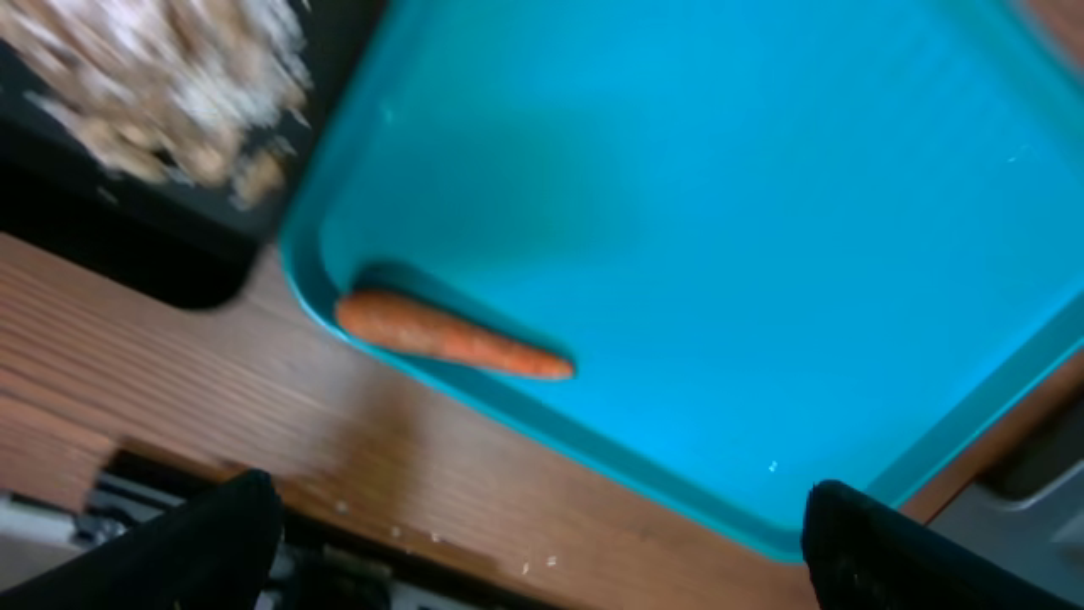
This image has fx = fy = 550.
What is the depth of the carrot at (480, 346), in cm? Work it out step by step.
True span ≈ 12.7 cm
Opposite edges: (337, 304), (571, 374)
Span in the image = sqrt((571 - 337)^2 + (374 - 304)^2) = 244 px
Distance = focal length * true span / span in the image = 550 * 12.7 / 244 = 28.6 cm
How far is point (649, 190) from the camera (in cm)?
27.5
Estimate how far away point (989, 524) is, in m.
0.366
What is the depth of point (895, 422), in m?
0.353
